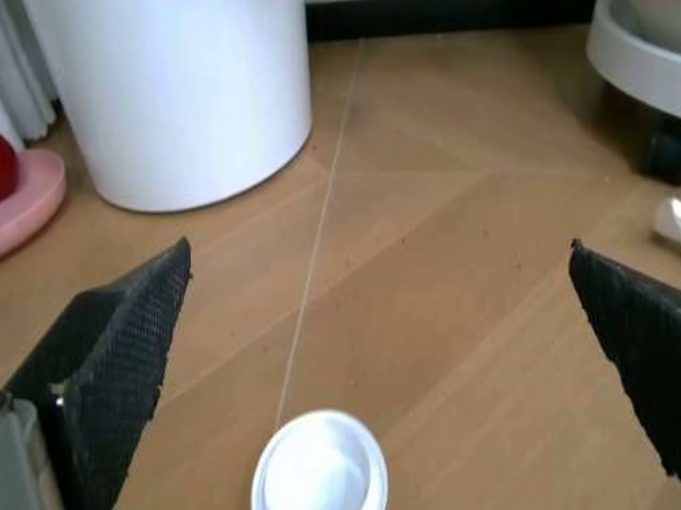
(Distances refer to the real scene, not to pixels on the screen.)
Going straight from the spot at pixel <326, 68> to the spot at pixel <183, 181> covers 404 mm.
The spot at pixel <331, 105> has a depth from the camera of 750 mm.
The camera's distance to the spot at pixel <59, 358> comes out to 76 mm.
The spot at pixel <75, 358> has a depth from the camera of 75 mm.
Between the spot at pixel <394, 340> and the spot at pixel <326, 68>, the lens is nearest to the spot at pixel <394, 340>.
The distance from the camera to the spot at pixel <183, 181> is 557 mm.
The 3D distance between the spot at pixel <394, 340> and the spot at pixel <331, 105> comes to 422 mm.
